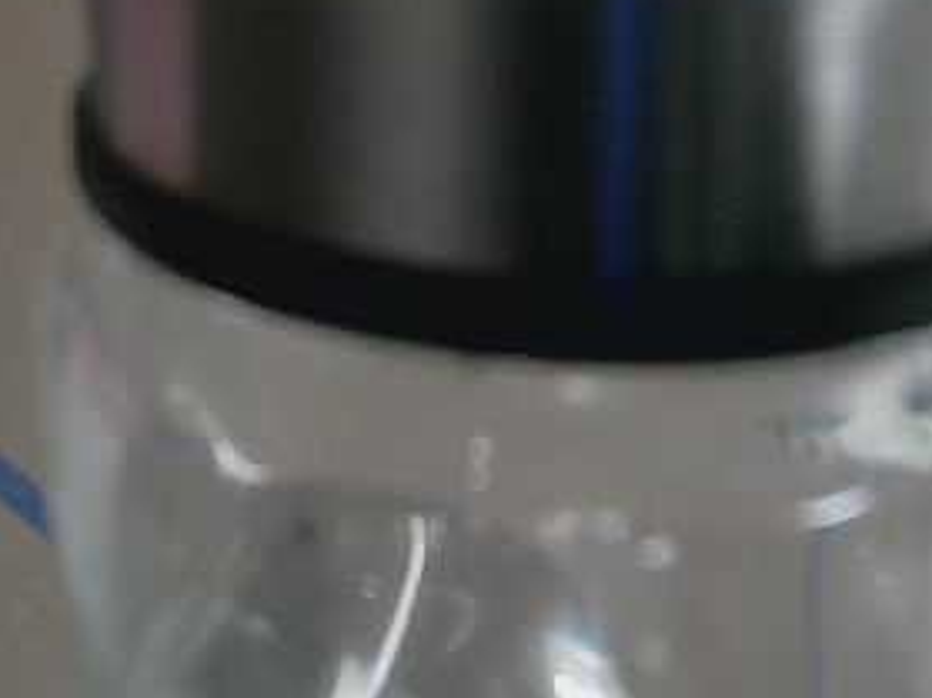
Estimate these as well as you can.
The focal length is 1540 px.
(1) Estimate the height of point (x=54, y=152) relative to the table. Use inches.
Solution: 0.0
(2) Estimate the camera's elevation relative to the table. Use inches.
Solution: 10.7
